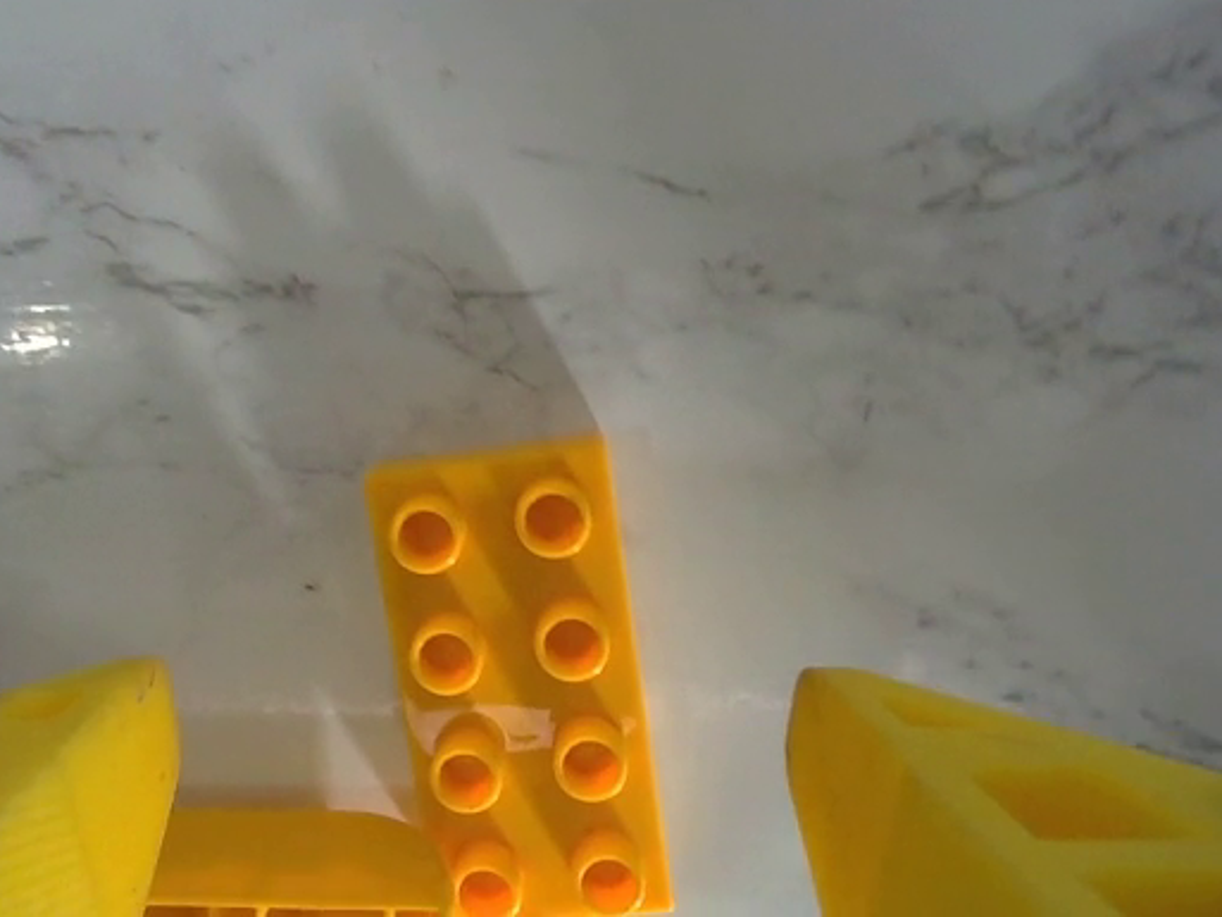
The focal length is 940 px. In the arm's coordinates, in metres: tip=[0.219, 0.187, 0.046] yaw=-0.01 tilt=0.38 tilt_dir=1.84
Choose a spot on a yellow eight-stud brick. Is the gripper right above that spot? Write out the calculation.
Yellow eight-stud brick: at (515, 691)
Spot straight below the gripper: (507, 628)
Error right in the image ≈ 0.001 m
Error up in the image ≈ -0.008 m
Image right, in the arm's axes = (cos(yaw), sin(yaw)) = (cos(-0.01), sin(-0.01)) = (1.000, -0.010)
Image up, in the arm's axes = (-sin(yaw), cos(yaw)) = (0.010, 1.000)
Move = error right * image right + error up * image up = 0.001 * (1.000, -0.010) + (-0.008) * (0.010, 1.000) = (0.001, -0.008) m
Target = tip + move = (0.219, 0.187) + (0.001, -0.008) = (0.220, 0.179) m
Length of the move = sqrt(0.001^2 + (-0.008)^2) = 0.008 m
Lined up (within 0.02 m)? 0.008 < 0.02, so yes
